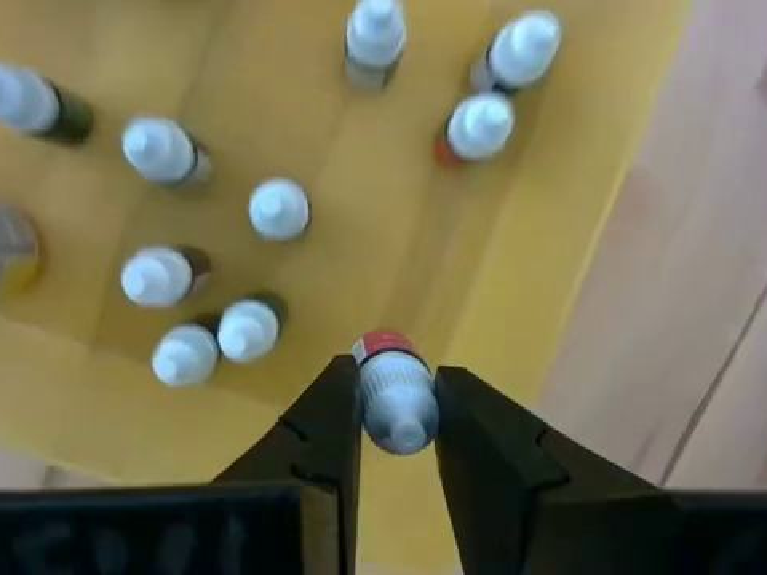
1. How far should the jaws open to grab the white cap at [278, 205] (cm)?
About 1.8 cm across.
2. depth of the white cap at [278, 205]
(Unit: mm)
Around 146 mm.
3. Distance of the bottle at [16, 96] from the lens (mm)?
Roughly 144 mm from the viewpoint.
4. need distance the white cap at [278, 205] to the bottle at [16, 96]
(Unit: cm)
~8.0 cm
